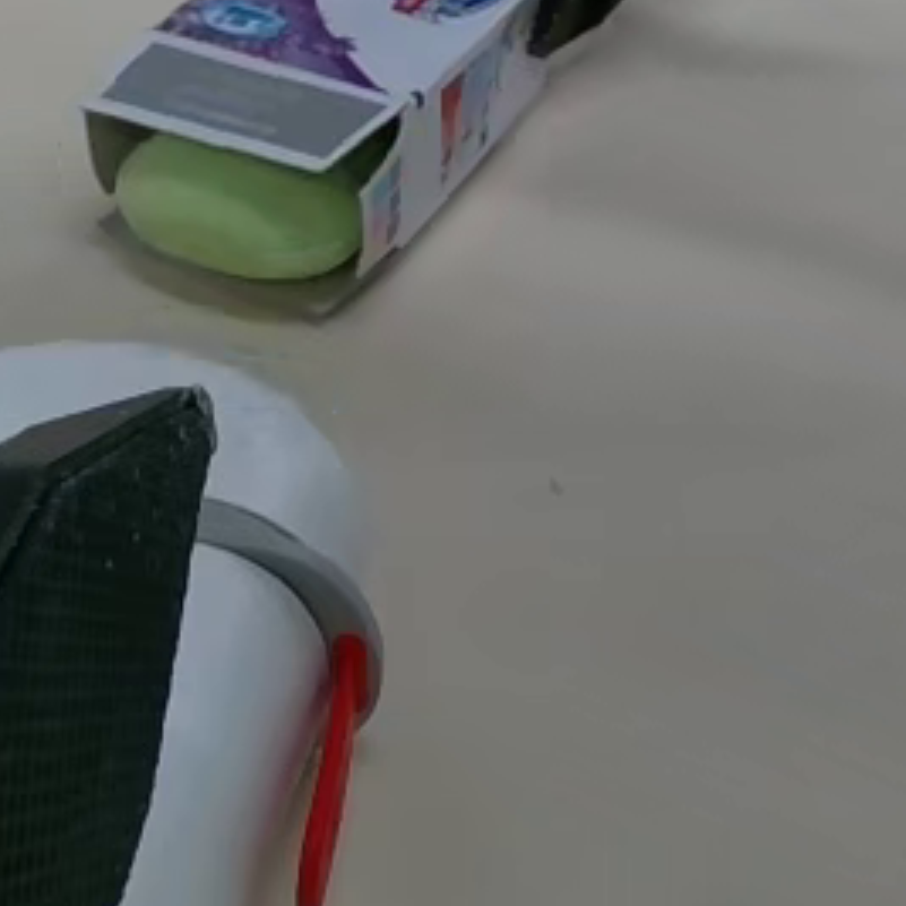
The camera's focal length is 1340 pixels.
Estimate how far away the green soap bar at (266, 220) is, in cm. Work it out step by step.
Actual span ≈ 4.6 cm
Endpoints: (115, 187), (361, 241)
Span in pixels = sqrt((361 - 115)^2 + (241 - 187)^2) = 252 px
Distance = focal length * actual span / span in pixels = 1340 * 4.6 / 252 = 24.5 cm
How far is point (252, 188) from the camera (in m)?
0.236
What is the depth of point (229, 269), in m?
0.247
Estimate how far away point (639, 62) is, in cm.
32.7
